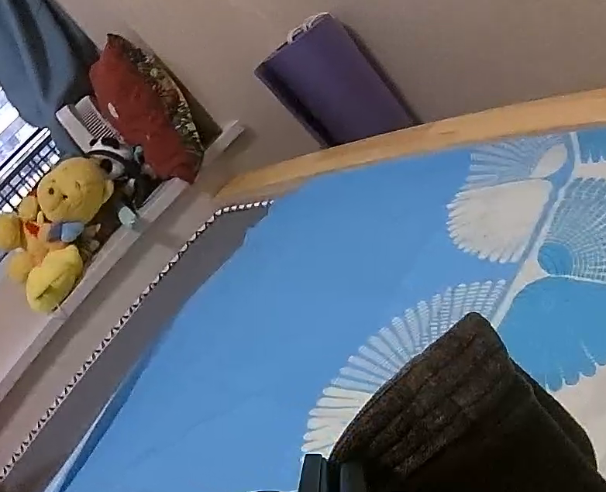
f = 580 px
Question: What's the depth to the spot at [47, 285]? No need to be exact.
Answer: 4 ft.

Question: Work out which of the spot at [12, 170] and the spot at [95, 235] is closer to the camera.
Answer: The spot at [95, 235].

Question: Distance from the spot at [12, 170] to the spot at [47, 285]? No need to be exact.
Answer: 3 ft.

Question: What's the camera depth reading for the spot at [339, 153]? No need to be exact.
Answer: 3 ft.

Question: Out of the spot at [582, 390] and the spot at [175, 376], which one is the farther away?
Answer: The spot at [175, 376].

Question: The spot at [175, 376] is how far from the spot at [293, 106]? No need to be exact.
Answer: 2 ft.

